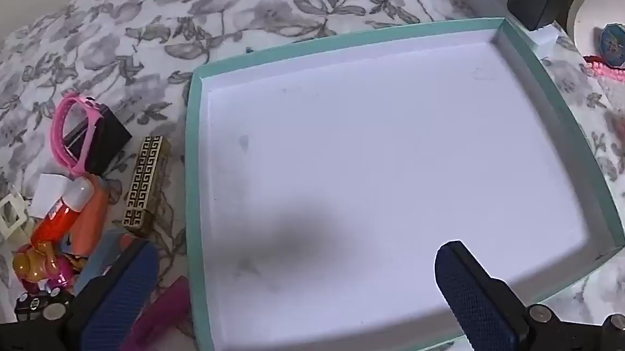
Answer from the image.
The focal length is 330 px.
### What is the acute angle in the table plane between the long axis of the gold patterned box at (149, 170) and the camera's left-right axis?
Approximately 89 deg

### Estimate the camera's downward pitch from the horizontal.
Approximately 65 deg

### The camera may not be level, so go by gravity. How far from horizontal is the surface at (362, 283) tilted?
Approximately 0 deg

